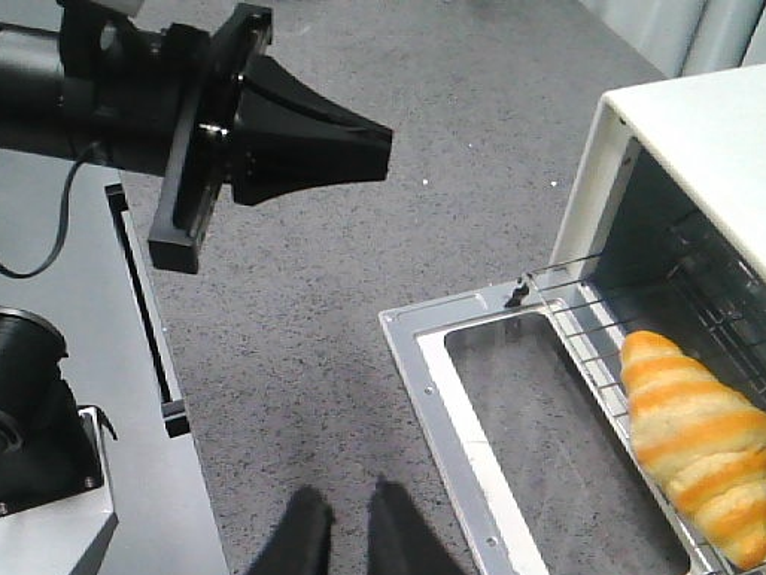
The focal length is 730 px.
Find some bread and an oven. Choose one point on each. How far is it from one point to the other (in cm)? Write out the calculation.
Bread: at (701, 438), depth ~ 40.8 cm
Oven: at (695, 234), depth ~ 57.7 cm
Difference in the image plane ~ 15.7 cm
Depth difference = 57.7 - 40.8 = 16.9 cm
Total distance = sqrt(difference in the image plane**2 + depth difference**2) = sqrt(15.7**2 + 16.9**2) = 23.1 cm
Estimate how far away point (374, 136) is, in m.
0.331
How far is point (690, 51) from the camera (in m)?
0.832
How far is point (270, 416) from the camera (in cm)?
55.4
